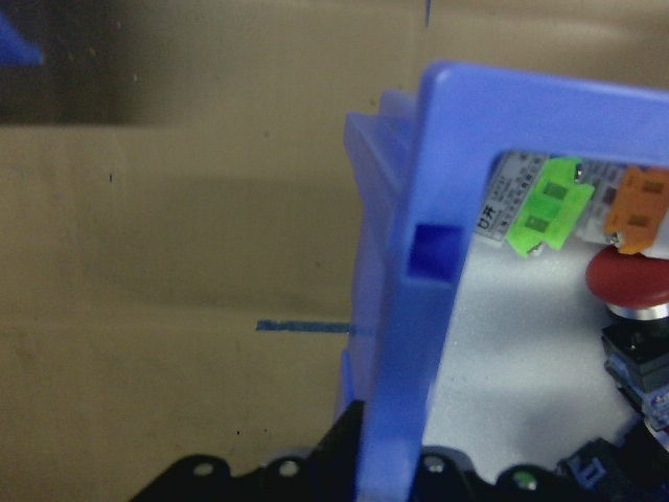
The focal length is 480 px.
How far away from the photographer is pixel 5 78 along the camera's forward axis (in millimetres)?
309

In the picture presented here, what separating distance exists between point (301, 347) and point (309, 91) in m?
0.20

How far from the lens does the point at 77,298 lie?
0.37 metres

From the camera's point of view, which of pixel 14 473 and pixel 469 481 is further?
pixel 14 473

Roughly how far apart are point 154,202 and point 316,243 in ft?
0.39

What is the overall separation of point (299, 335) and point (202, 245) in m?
0.11

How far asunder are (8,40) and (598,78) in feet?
1.27

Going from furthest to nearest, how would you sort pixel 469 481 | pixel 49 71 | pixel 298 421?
pixel 298 421, pixel 49 71, pixel 469 481

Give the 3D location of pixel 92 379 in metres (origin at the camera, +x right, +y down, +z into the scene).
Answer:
(-0.201, 0.105, 0.394)

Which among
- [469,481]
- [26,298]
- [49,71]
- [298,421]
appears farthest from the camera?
[298,421]

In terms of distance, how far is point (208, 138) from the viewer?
332 mm

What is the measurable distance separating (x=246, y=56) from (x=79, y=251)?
186 mm

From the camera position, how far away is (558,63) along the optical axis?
0.33 m

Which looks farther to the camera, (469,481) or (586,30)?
(586,30)

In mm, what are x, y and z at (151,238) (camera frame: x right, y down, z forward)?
(-138, -8, 355)

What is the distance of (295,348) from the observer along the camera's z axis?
0.40 m

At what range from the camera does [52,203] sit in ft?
1.12

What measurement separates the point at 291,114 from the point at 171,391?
0.811 ft

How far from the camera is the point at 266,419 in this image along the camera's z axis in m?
0.42

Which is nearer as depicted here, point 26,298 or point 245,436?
point 26,298

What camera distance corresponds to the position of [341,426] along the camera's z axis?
135mm

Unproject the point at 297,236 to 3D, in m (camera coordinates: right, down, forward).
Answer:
(-0.031, -0.010, 0.361)

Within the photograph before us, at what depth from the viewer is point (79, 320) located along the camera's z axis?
37.4 cm
